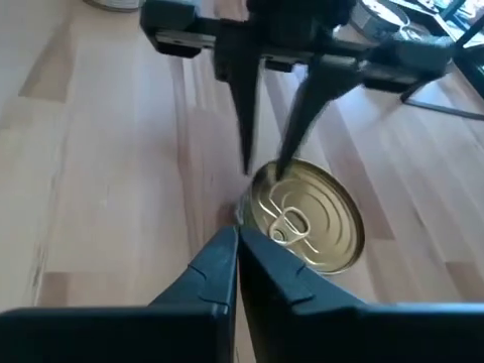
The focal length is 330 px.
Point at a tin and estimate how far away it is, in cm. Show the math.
Pixel: (310, 218)
Endpoints: (254, 179), (363, 247)
Size in pixels = √((363 - 254)² + (247 - 179)²) = 128 px
Real size ≈ 8.7 cm
Distance from the camera = focal length · real size / size in pixels = 330 · 8.7 / 128 = 22.4 cm
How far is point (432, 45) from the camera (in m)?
0.184
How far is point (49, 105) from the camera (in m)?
0.233
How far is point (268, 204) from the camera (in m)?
0.215
